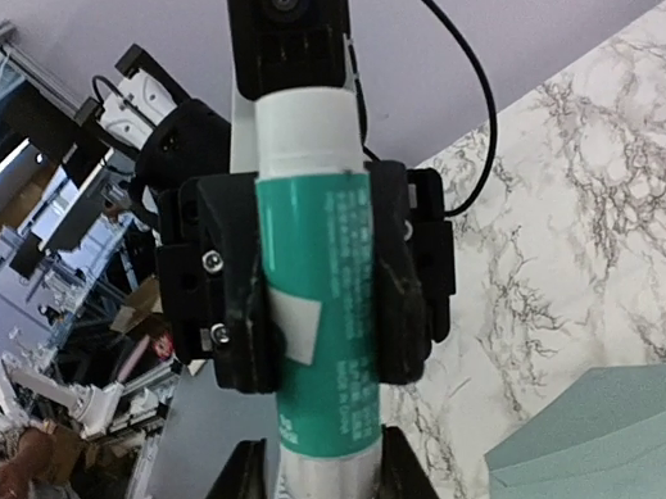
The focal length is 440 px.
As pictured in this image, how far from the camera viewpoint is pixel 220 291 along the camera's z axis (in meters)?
0.125

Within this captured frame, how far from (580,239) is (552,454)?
214 mm

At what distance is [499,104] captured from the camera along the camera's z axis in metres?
0.675

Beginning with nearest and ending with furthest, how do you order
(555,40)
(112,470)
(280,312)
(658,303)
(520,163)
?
(280,312)
(658,303)
(520,163)
(555,40)
(112,470)

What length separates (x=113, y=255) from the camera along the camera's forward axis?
3412 millimetres

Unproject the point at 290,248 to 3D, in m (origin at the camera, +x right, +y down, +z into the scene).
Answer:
(-0.007, 0.000, 0.069)

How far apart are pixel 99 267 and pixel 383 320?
12.423 ft

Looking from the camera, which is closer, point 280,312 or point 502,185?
point 280,312

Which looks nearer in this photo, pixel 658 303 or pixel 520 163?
pixel 658 303

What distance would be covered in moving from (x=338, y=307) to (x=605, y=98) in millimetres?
576

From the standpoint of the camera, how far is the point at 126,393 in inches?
38.38

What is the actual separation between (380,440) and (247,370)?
3.4 centimetres

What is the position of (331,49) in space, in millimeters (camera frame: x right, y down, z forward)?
(0, -62, 128)

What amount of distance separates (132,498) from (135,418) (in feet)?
0.675

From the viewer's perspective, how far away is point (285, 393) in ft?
0.242

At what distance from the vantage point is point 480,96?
67.2 centimetres

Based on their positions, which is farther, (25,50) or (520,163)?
(25,50)

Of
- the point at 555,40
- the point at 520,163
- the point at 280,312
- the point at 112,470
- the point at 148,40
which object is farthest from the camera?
the point at 112,470

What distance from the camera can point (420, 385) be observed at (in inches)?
17.42

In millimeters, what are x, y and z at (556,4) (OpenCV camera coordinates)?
(354, -373, 556)

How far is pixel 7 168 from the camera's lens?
11.304 ft

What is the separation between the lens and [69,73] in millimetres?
681
